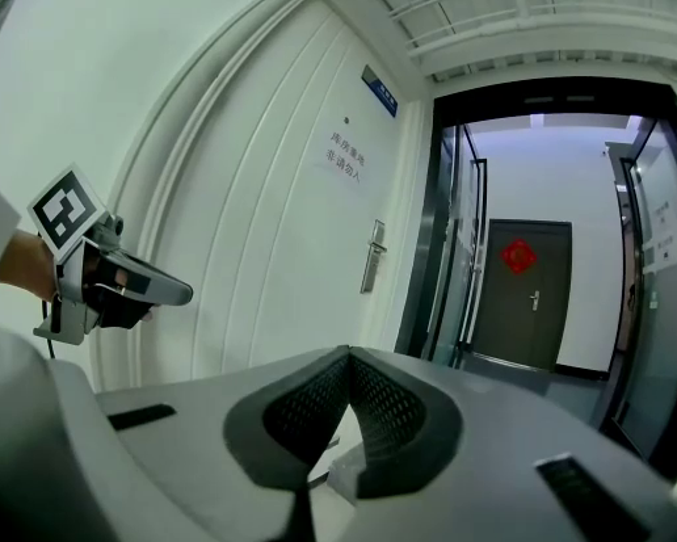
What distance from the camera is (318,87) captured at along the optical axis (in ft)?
1.77

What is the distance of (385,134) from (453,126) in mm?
918

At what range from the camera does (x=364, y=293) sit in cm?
86.7

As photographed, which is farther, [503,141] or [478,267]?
[503,141]

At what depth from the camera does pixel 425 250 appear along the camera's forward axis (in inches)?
42.08

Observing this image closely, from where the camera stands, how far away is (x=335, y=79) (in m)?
0.58

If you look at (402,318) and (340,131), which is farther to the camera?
(402,318)

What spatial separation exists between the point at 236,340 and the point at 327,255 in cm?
39.1

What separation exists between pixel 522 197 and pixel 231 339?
14.013 ft

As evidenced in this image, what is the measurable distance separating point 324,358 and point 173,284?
0.645ft

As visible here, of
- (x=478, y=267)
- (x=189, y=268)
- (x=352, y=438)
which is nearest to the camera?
(x=189, y=268)

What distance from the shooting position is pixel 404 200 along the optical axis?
93.0 cm

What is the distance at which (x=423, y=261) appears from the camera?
1.07 meters

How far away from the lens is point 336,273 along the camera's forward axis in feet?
2.42

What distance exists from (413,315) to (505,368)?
2820 mm

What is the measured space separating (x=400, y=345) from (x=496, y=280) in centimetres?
284.2

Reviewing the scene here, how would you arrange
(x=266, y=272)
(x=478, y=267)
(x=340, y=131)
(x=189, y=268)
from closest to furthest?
(x=189, y=268), (x=266, y=272), (x=340, y=131), (x=478, y=267)

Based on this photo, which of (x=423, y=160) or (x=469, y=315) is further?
(x=469, y=315)

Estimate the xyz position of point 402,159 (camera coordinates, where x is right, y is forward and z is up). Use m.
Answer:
(0.343, 0.946, 0.604)

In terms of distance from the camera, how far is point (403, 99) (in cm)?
89.6

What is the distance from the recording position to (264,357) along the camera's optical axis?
56.9 cm

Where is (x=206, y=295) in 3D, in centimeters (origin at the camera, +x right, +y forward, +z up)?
(-32.1, 44.0, -6.5)

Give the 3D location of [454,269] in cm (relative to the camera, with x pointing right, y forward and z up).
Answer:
(77.0, 119.8, -0.1)
